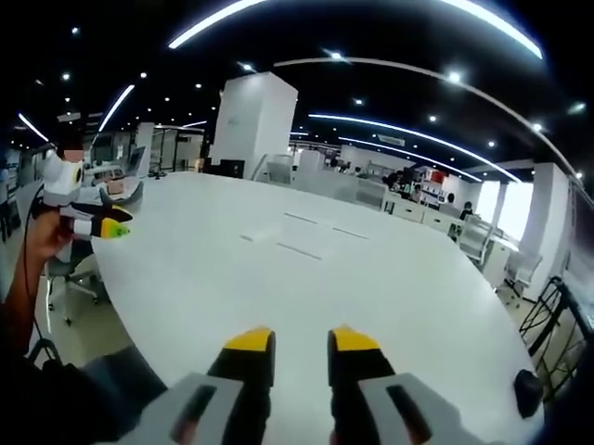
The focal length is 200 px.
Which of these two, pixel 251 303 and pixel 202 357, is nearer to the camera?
pixel 202 357

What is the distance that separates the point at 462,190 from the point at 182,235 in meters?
7.183

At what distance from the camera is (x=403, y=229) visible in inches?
32.22

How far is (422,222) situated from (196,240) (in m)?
2.481

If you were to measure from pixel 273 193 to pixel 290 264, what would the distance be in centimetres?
79.3

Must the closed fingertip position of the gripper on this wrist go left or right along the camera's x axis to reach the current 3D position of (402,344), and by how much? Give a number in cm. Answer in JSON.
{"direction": "right", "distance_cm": 12.4}

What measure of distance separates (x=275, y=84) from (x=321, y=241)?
3.255 m

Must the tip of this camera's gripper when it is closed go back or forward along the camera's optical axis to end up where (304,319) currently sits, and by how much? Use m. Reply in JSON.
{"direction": "forward", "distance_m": 0.109}

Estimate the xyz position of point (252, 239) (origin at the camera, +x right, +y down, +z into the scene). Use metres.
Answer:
(-0.105, 0.009, 0.441)

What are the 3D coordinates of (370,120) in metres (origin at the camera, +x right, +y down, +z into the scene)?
(1.924, -3.110, 4.349)

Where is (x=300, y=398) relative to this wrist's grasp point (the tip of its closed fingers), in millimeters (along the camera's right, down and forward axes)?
(-10, 91, 4)

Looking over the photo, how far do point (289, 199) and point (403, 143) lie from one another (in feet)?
18.586

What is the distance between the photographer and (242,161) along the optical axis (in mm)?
2874

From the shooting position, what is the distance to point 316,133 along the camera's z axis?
561.8cm

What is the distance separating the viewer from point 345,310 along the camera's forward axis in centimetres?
26.4

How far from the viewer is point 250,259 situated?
0.358 meters

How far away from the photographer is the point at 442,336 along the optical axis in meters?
0.211

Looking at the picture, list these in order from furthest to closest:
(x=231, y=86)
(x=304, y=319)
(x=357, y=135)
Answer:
(x=357, y=135), (x=231, y=86), (x=304, y=319)

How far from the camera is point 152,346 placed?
0.138 metres

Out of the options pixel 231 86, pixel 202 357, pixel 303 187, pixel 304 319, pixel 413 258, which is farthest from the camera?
pixel 231 86

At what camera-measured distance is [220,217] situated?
55.1 centimetres

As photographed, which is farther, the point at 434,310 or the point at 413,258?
the point at 413,258

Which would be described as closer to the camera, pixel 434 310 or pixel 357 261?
pixel 434 310

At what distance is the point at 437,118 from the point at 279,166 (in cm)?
362.9

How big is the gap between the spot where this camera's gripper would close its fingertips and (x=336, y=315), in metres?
0.141

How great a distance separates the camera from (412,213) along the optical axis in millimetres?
2143

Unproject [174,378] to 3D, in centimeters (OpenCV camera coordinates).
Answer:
(-11.4, 13.1, 11.6)
